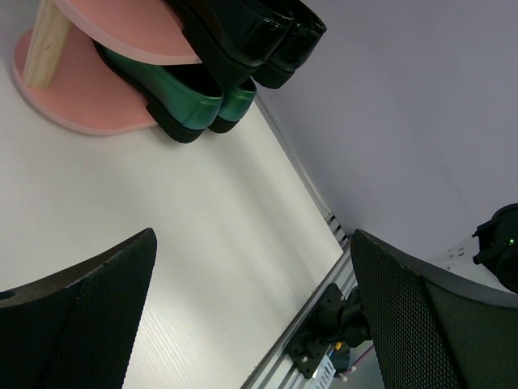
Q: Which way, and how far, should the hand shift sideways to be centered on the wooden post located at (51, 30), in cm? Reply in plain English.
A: The left/right displacement of the wooden post located at (51, 30) relative to the tool tip is 21.7 cm to the left.
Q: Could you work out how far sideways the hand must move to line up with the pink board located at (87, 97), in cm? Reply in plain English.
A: The sideways correction needed to align the end effector with the pink board located at (87, 97) is 24.0 cm to the left.
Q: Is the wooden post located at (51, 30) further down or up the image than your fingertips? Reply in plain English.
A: The wooden post located at (51, 30) is further up in the image.
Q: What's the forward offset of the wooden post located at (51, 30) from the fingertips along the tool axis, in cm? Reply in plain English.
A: Depth-wise, along the approach, the wooden post located at (51, 30) lies in front of the fingers by 27.1 cm.
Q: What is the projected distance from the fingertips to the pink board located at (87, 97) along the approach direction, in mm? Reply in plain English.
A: The approach-axis offset between the TCP and the pink board located at (87, 97) is 316 mm.
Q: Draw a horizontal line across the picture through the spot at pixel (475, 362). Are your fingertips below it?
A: No.
